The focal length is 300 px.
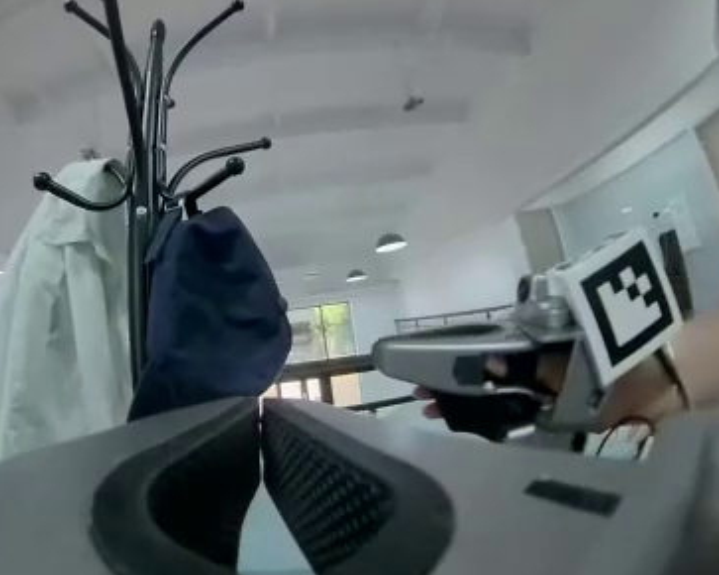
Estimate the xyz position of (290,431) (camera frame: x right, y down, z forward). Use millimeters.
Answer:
(-21, 48, 95)

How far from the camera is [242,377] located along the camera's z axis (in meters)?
0.25

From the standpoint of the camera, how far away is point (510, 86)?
3.49m

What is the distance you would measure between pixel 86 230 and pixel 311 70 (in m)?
3.14

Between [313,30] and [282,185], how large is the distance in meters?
2.64

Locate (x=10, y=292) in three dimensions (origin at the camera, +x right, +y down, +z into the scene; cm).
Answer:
(-43.6, 2.6, 21.6)

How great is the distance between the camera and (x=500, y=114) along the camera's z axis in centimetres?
394.4

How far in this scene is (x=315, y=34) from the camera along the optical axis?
7.077 ft

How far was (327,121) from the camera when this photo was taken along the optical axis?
11.312ft

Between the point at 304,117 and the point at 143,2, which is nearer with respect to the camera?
the point at 143,2

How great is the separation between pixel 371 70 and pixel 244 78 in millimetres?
1361

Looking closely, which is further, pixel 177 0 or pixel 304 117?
pixel 304 117

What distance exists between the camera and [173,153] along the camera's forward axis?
10.257 ft

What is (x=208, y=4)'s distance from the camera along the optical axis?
1483 mm

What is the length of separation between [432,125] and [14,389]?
468.6cm

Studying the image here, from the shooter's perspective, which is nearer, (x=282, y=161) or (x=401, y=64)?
(x=401, y=64)

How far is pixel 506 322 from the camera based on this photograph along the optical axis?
23.3 centimetres

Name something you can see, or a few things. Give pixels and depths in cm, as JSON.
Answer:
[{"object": "navy bag", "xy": [206, 302], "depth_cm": 24.0}]
